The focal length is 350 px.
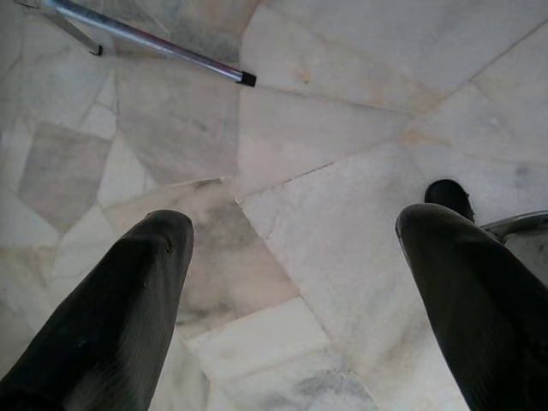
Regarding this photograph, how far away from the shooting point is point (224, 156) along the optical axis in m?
0.708

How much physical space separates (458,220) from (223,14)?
72.2 centimetres

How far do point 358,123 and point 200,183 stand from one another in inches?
13.33

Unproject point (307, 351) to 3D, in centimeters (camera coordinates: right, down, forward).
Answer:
(5.8, 28.6, 69.0)

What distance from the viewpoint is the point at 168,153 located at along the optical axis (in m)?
0.751

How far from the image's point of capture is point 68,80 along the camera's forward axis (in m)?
0.839

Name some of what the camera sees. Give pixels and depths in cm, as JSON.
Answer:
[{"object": "floor", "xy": [342, 112], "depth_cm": 63.4}]

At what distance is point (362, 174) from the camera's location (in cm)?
63.2

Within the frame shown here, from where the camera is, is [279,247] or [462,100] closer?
[462,100]

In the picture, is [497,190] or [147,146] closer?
[497,190]

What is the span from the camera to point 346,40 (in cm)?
62.3

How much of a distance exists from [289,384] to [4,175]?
35.84 inches

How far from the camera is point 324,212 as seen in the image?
0.657 metres

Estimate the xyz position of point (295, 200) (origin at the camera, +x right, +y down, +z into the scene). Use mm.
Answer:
(33, -11, 672)

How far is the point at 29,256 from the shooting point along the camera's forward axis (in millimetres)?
932

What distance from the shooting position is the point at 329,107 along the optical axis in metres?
0.640

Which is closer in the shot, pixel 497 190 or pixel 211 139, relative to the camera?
pixel 497 190

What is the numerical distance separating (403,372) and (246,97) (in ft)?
1.947
